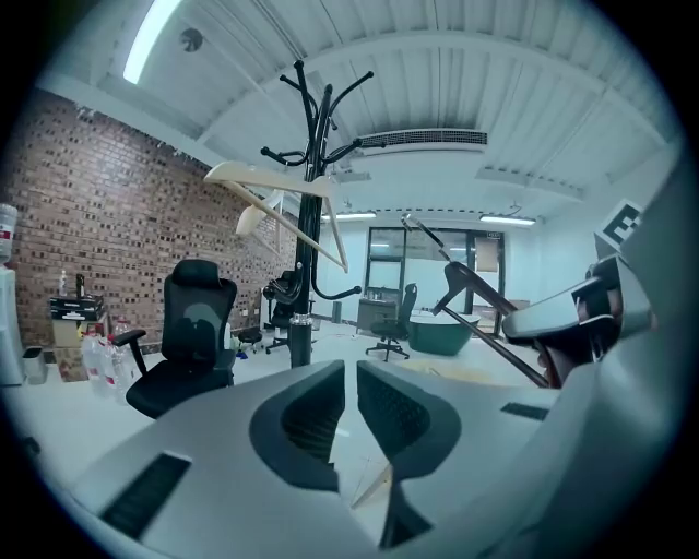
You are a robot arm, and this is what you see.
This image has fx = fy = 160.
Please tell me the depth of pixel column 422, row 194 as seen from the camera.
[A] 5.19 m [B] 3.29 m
A
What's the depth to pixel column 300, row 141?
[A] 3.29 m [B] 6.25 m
A
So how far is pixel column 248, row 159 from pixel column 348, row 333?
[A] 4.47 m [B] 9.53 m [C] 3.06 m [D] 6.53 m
D
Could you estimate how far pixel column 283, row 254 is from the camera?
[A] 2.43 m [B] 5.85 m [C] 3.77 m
B
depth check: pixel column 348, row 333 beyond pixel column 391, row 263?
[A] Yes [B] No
B
